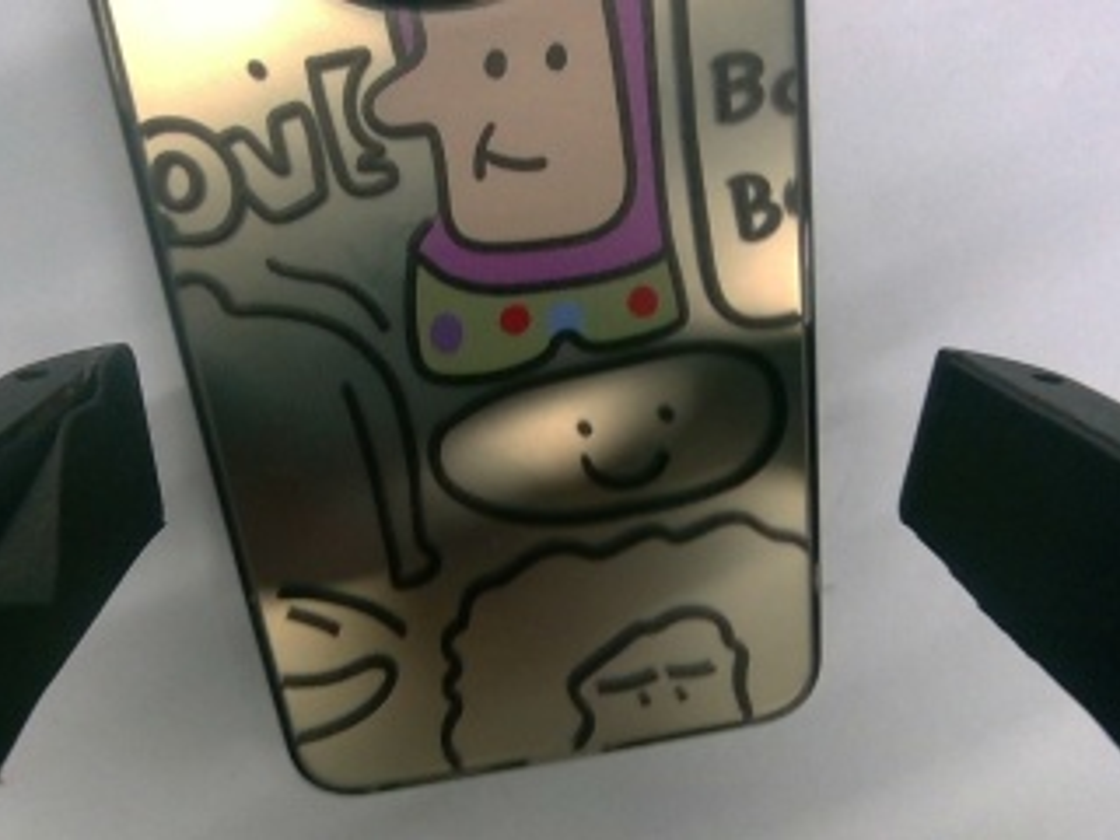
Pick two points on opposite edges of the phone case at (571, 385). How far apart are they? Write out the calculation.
Real span ≈ 7.9 cm
Edges: (198, 396), (811, 378)
Span in the image = √((811 - 198)² + (396 - 378)²) = 613 px
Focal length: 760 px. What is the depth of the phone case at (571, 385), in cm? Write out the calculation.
Depth = focal length · real span / span in the image = 760 · 7.9 / 613 = 9.8 cm
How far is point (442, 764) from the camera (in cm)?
11.1
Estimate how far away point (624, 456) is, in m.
0.101
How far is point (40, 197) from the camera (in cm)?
9.7
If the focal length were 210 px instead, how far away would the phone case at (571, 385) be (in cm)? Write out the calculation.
Depth = focal length · real span / span in the image = 210 · 7.9 / 613 = 2.7 cm
